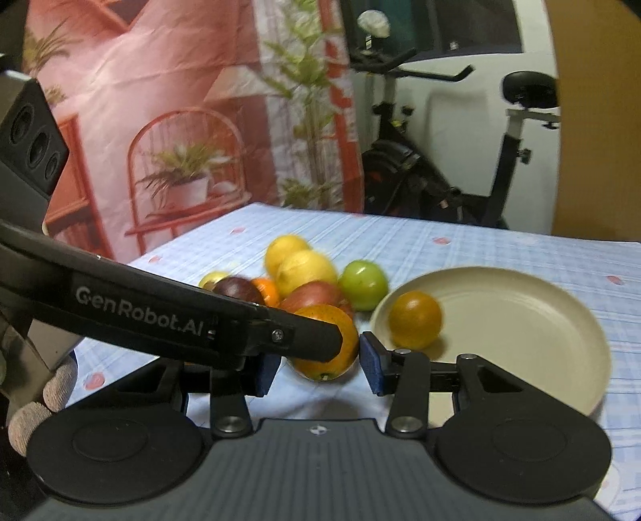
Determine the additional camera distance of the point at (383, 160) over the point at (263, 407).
1043 millimeters.
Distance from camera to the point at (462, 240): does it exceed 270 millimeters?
Yep.
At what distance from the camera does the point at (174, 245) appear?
514 millimeters.
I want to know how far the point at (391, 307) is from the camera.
240 millimeters.
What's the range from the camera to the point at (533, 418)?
47 millimeters.
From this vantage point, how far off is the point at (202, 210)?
955 millimeters.
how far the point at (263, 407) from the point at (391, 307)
128 millimeters.
